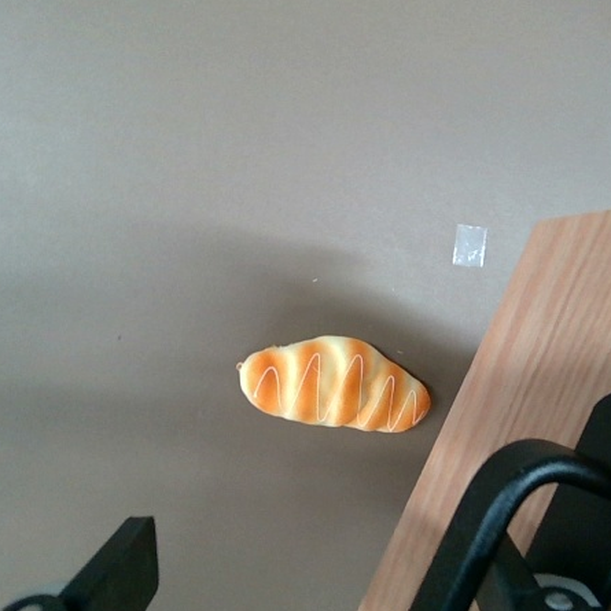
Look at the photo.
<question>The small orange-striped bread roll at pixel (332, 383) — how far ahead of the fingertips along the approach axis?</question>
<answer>18 centimeters</answer>
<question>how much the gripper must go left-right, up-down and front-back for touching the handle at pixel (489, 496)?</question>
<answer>right: 4 centimeters; up: 2 centimeters; back: 4 centimeters</answer>
